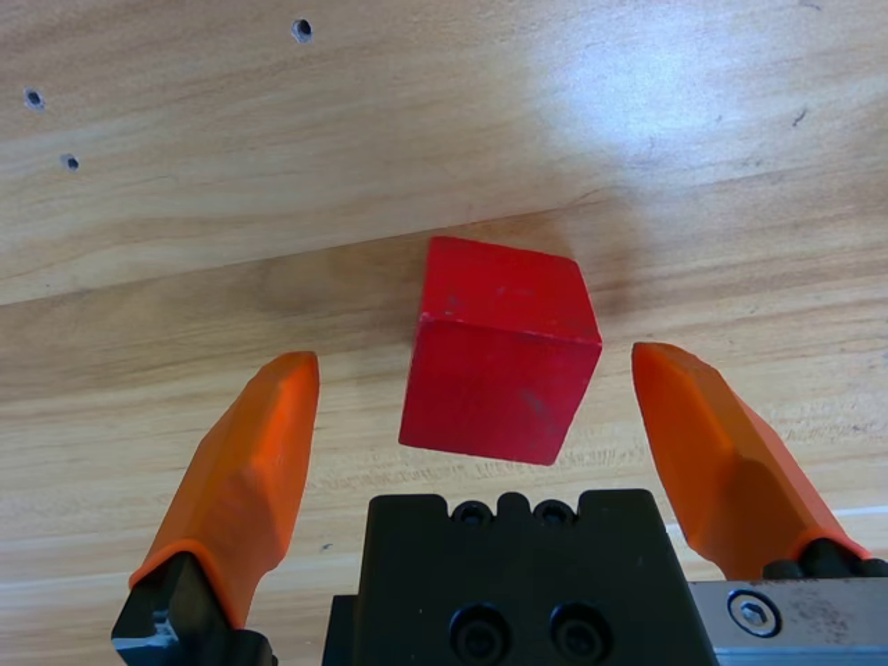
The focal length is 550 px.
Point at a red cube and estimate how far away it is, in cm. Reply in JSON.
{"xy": [502, 351], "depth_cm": 11.9}
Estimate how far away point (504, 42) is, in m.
0.121
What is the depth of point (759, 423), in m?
0.107
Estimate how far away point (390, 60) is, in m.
0.124
